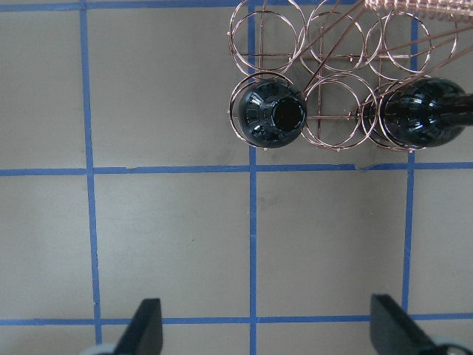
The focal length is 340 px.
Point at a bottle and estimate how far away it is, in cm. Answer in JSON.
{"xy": [271, 109], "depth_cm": 25.3}
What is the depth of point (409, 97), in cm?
35.0
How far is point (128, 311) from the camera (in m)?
0.53
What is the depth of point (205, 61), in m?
0.49
